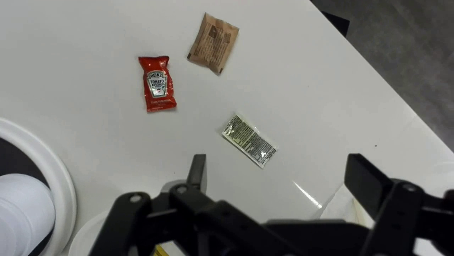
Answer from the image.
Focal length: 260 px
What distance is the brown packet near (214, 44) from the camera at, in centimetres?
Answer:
Close to 33.6 cm.
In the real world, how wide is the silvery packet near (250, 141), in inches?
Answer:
About 1.4 in across.
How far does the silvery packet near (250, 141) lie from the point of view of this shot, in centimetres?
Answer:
Around 36.4 cm.
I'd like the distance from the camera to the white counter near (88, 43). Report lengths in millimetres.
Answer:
Its depth is about 327 mm.
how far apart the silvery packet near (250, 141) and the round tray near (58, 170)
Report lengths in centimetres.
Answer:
Around 25.0 cm.
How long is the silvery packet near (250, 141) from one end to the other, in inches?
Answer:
3.2 in, roughly.
